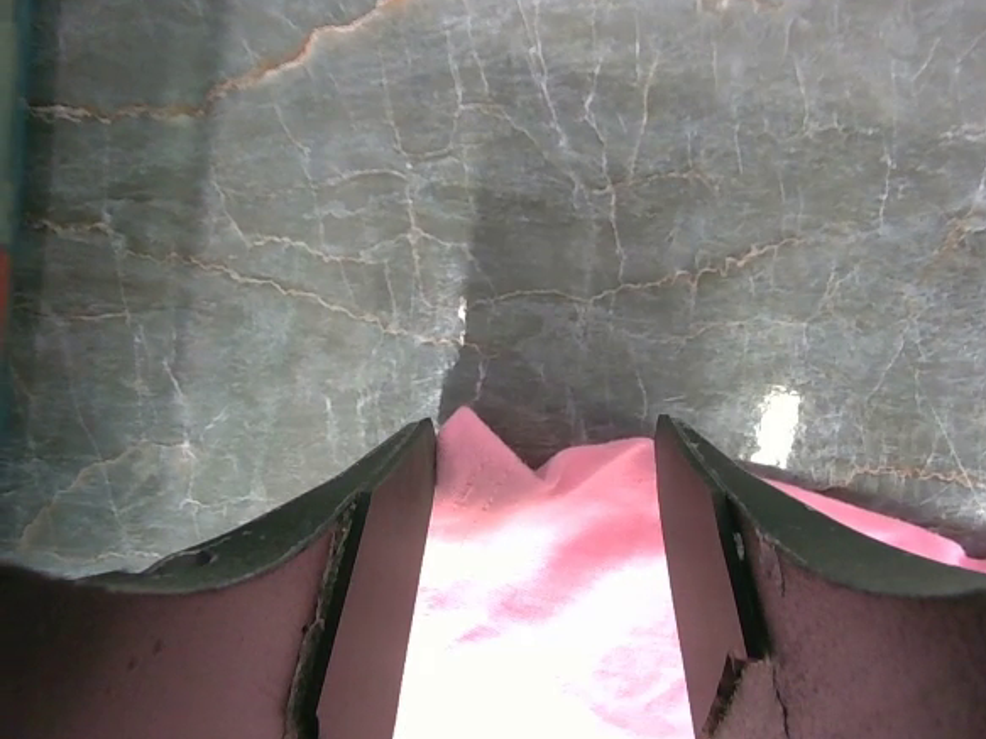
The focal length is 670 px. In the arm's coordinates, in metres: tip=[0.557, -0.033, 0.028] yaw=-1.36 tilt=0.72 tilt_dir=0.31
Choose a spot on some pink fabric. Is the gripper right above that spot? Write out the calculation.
Pink fabric: at (547, 653)
Spot straight below the gripper: (548, 421)
Offset right in the picture ≈ 0.000 m
Offset up in the picture ≈ -0.062 m
Picture right, in the arm's axes = (cos(yaw), sin(yaw)) = (cos(-1.36), sin(-1.36)) = (0.209, -0.978)
Picture up, in the arm's axes = (-sin(yaw), cos(yaw)) = (0.978, 0.209)
Move = offset right × picture right + offset up × picture up = 0.000 × (0.209, -0.978) + (-0.062) × (0.978, 0.209) = (-0.061, -0.013) m
New position = tip + move = (0.557, -0.033) + (-0.061, -0.013) = (0.496, -0.046) m
Length of the move = √((-0.061)² + (-0.013)²) = 0.062 m
Lined up (within 0.02 m)? 0.062 ≥ 0.02, so no
